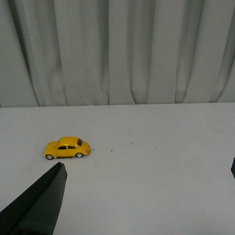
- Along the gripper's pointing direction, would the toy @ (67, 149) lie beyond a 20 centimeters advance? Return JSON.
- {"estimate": true}
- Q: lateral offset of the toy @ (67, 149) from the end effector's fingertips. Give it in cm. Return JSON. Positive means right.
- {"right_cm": -13.4}
